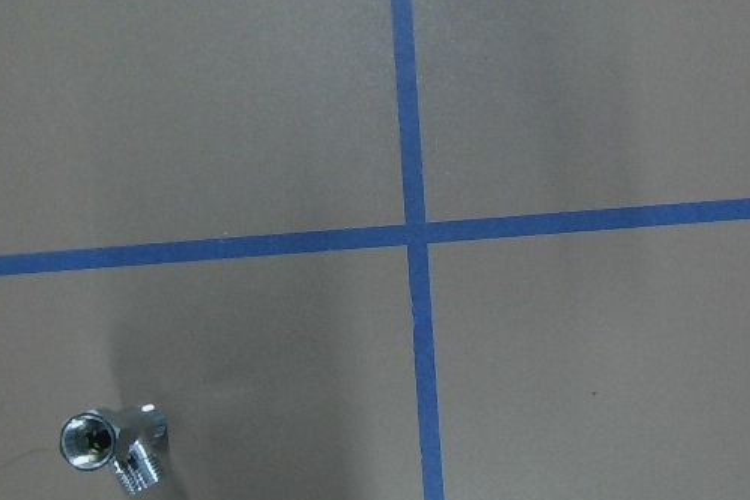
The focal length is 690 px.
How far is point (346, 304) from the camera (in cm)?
34.3
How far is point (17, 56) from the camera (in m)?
0.341
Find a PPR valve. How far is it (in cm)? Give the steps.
Location: (99, 437)
Edges: (60, 449), (155, 449)
Span in pixels = 155 - 60 = 95 px
Actual span: about 4.0 cm
Distance = focal length * actual span / span in pixels = 690 * 4.0 / 95 = 29.1 cm
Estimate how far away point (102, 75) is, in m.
0.340
